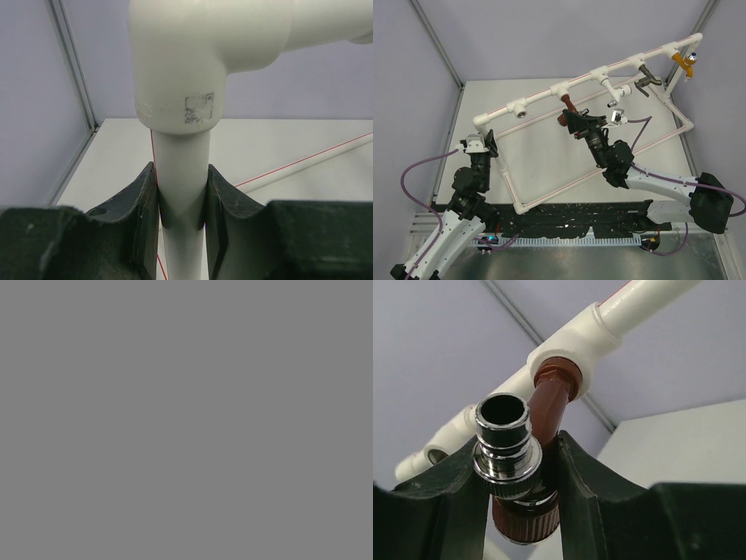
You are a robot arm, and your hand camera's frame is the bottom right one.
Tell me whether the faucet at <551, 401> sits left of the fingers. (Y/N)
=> N
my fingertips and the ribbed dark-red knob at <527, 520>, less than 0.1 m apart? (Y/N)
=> Y
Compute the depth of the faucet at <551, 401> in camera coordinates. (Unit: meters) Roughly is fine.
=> 0.14 m from the camera.
